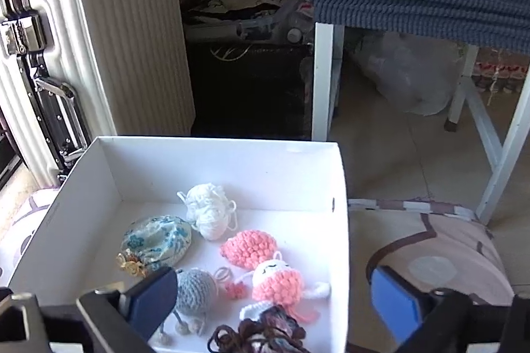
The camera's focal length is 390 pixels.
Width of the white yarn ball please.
The real width of the white yarn ball is roughly 6.3cm.
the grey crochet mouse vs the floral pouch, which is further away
Seen from the camera, of the grey crochet mouse and the floral pouch the further one is the floral pouch.
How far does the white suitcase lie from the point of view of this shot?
From the viewpoint of this photo, the white suitcase is 42.0cm away.
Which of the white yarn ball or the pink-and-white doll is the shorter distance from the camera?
Of the pink-and-white doll and the white yarn ball, the one nearer the lens is the pink-and-white doll.
